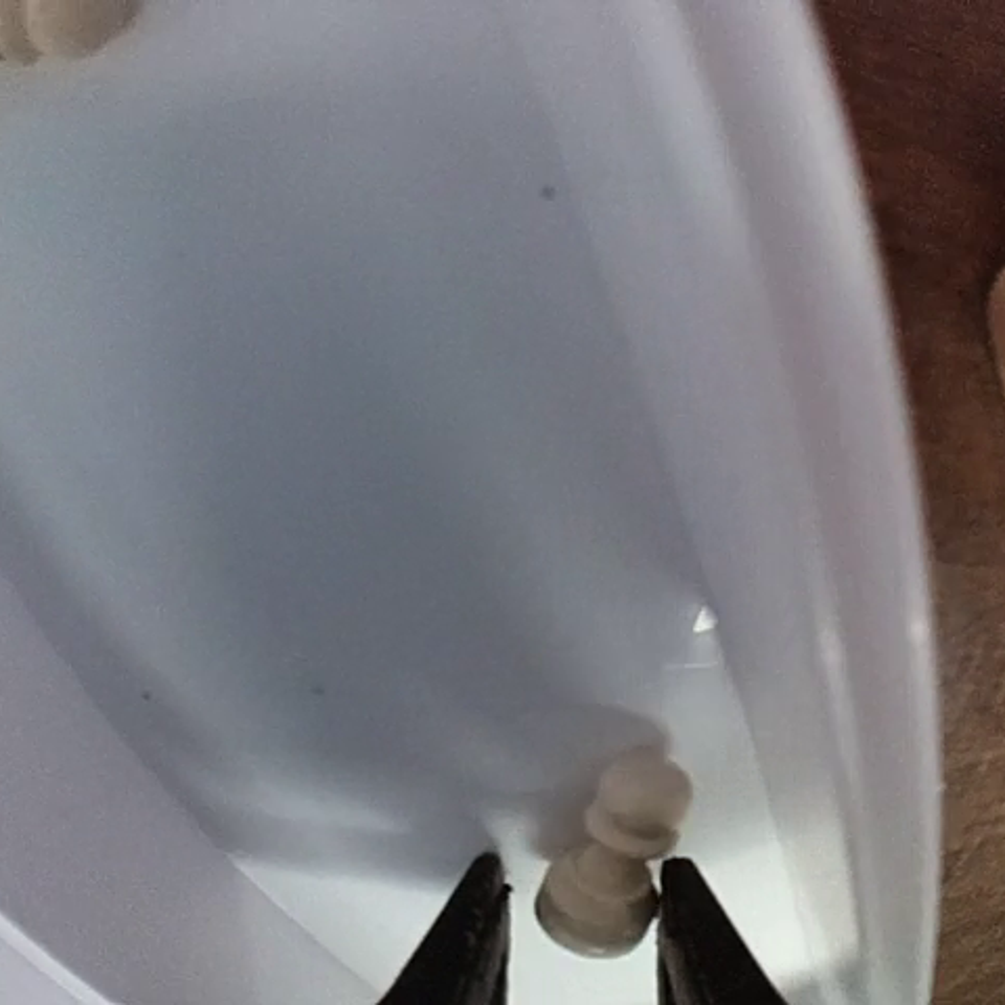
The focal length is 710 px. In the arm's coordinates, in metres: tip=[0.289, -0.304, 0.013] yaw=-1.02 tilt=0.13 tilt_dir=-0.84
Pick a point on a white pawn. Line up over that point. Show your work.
White pawn: pixel (597, 899)
Spot straight below the gripper: (585, 888)
Gap right in the picture ≈ 0.001 m
Gap up in the picture ≈ 0.005 m
Picture right, in the arm's axes = (cos(yaw), sin(yaw)) = (cos(-1.02), sin(-1.02)) = (0.523, -0.852)
Picture up, in the arm's axes = (-sin(yaw), cos(yaw)) = (0.852, 0.523)
Move = gap right × picture right + gap up × picture up = 0.001 × (0.523, -0.852) + 0.005 × (0.852, 0.523) = (0.005, 0.002) m
Target = tip + move = (0.289, -0.304) + (0.005, 0.002) = (0.294, -0.302) m
Distance to move = √(0.005² + 0.002²) = 0.005 m
Lined up before moving (within 0.02 m)? 0.005 < 0.02, so yes
